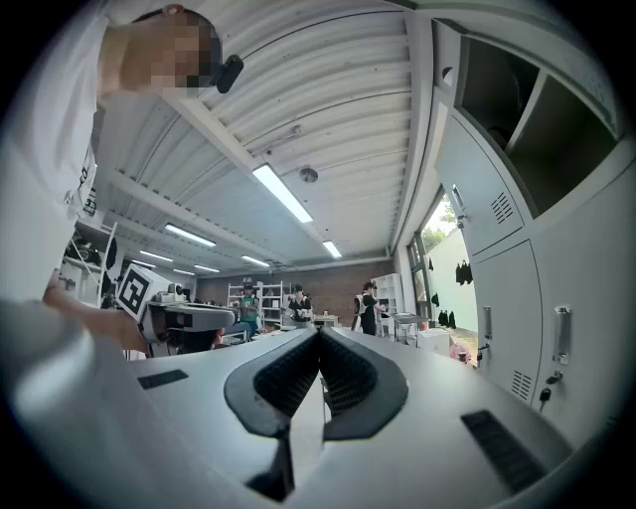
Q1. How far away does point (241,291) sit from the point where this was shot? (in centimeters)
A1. 428.4

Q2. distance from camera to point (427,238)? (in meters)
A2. 2.415

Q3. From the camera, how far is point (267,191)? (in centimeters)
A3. 178.6

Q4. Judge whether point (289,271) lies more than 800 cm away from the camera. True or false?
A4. False

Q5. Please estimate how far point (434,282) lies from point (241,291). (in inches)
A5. 193.7

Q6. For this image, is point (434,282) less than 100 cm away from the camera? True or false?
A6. False

